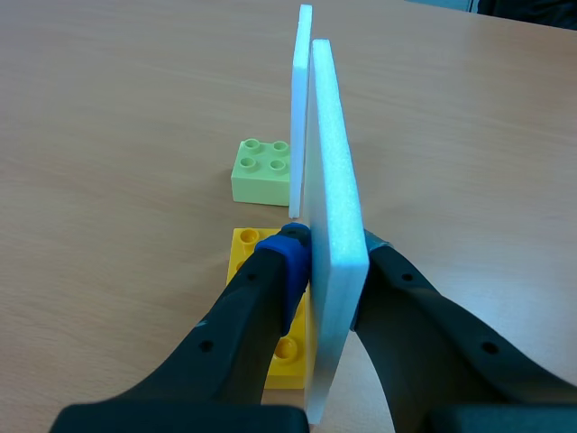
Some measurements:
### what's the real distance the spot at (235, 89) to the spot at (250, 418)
10.7 inches

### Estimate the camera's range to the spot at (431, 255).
7.4 inches

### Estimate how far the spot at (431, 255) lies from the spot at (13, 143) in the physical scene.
10.1 inches

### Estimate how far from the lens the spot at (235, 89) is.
11.0 inches

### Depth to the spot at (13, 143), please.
8.5 inches

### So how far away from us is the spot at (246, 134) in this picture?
9.5 inches

